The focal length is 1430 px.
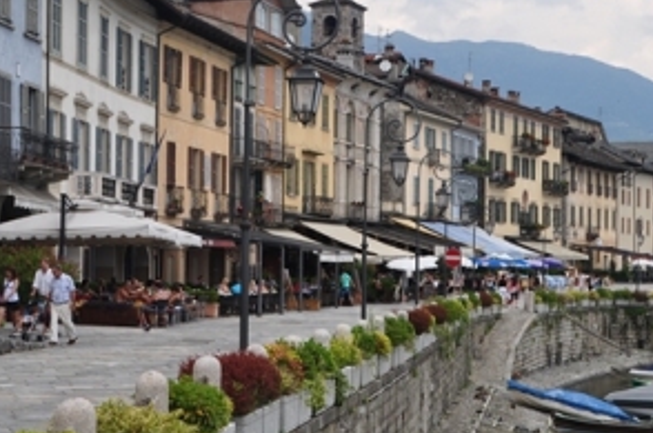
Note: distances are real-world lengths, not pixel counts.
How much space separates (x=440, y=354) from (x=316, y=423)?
19.7m

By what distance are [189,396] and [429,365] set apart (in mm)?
22432

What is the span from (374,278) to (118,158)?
1686cm

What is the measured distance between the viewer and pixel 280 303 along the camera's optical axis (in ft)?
146

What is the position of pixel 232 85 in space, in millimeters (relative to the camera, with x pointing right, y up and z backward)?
(-3617, 5050, -55800)

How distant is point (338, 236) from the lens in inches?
2367

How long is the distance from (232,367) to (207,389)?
1.74 metres

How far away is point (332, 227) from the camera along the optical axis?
62.2 meters

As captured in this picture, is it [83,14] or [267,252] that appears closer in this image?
[83,14]

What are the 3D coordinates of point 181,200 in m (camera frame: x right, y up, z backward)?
(-4.86, 0.52, -48.63)

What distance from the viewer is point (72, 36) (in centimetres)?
4004

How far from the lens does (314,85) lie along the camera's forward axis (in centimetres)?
1858

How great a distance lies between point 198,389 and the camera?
1235 cm

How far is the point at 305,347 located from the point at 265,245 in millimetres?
34694

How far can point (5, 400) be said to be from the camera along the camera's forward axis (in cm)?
1700

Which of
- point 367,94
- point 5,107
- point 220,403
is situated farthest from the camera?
point 367,94

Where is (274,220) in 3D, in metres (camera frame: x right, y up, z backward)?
(-2.04, -0.18, -56.83)

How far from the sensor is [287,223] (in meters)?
59.2

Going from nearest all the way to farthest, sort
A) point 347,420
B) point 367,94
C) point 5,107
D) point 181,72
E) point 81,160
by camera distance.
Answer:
point 347,420 → point 5,107 → point 81,160 → point 181,72 → point 367,94

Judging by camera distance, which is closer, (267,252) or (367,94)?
(267,252)

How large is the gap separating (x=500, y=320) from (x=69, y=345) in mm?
32376

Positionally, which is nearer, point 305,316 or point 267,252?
point 305,316

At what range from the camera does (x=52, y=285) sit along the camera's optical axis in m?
27.7
